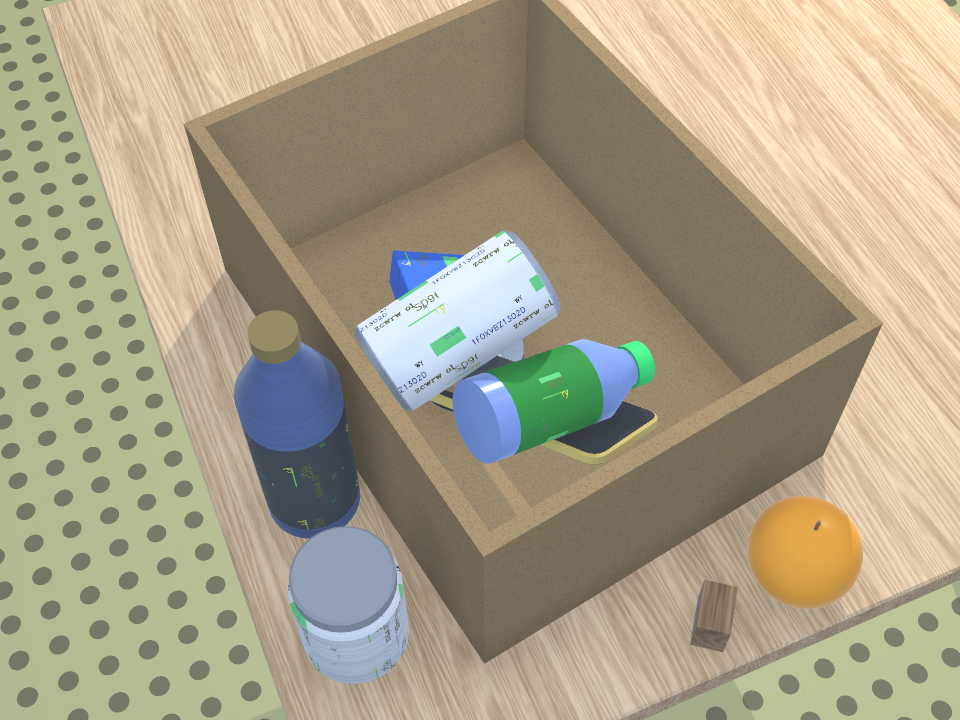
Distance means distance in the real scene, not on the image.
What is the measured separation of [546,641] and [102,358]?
1.235m

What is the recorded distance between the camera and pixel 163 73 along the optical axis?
3.809 feet

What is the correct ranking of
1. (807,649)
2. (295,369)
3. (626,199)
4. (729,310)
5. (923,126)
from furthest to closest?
(807,649), (923,126), (626,199), (729,310), (295,369)

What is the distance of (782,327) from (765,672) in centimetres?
87.4

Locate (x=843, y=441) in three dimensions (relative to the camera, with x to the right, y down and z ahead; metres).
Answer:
(0.274, 0.061, 0.937)

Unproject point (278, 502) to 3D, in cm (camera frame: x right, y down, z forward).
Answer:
(-13.9, 9.8, 85.7)

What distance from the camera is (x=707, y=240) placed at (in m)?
0.909

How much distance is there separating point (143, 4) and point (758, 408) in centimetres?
76.7

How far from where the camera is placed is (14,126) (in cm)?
217.3

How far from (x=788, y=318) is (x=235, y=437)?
41.6 cm

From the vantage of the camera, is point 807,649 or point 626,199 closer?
point 626,199

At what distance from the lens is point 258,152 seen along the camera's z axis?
36.86 inches

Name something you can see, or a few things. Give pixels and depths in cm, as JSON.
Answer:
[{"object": "can", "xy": [458, 320], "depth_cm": 77.6}, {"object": "bottle", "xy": [296, 429], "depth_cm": 77.1}]

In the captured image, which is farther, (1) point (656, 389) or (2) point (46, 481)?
(2) point (46, 481)

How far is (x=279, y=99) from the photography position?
90.9cm

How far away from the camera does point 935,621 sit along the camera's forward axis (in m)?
1.656

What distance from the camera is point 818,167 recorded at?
3.579ft

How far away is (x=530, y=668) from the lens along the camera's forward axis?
840mm
